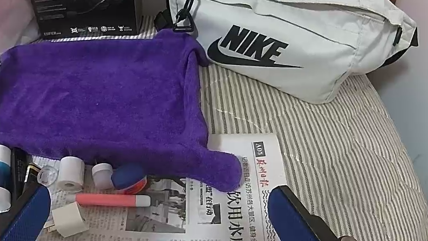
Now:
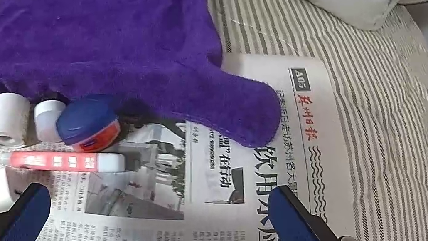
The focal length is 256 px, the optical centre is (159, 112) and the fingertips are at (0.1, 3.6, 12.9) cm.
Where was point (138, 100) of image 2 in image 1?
[156, 165]
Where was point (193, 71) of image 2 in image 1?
[189, 150]
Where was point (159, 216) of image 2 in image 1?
[171, 231]
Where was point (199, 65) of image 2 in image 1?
[193, 146]
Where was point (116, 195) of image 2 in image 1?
[145, 220]
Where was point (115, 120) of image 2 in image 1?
[145, 177]
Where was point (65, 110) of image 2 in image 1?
[114, 171]
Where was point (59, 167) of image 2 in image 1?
[108, 204]
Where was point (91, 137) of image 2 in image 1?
[131, 186]
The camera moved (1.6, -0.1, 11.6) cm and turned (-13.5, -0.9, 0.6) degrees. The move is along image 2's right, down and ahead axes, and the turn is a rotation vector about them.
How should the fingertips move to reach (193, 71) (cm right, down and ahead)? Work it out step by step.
Match in image 1: (189, 150)
Lens distortion: small
Corrected for the turn = (189, 150) rotated by (13.5, 0.9, -0.6) degrees = (193, 89)
Shift in y = 89 - 71 = 18 px
Pixels from centre = 89 - 112 = -23 px
Depth = (focal length × move down - pixels from centre × move ahead) / shift = (256 × (-0.1) - (-23) × 11.6) / 18 = (-25.6 - (-266.8)) / 18 = 241.2 / 18 = 13.4 cm
Right of the camera = (x - centre x) × depth / focal length = (193 - 159) × 13.4 / 256 = 1.8 cm
Down from the camera = (y - centre y) × depth / focal length = (71 - 112) × 13.4 / 256 = -2.1 cm
From the fingertips = (right, down, depth) - fingertips = (1.8, -2.1, 13.4) - (0.1, 3.6, 12.9) = (1.7, -5.7, 0.5) cm
Is that point where the fingertips would close? no
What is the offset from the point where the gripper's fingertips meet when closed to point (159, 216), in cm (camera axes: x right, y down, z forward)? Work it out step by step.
Match in image 1: (171, 231)
Lens distortion: too large to triangulate
Depth ≈ 14.1 cm
Right of the camera ≈ 0.0 cm
Down from the camera ≈ 6.1 cm
From the fingertips = (right, down, depth) - fingertips = (0.0, 6.1, 14.1) - (0.1, 3.6, 12.9) = (-0.1, 2.5, 1.2) cm
Is that point where the fingertips would close? no
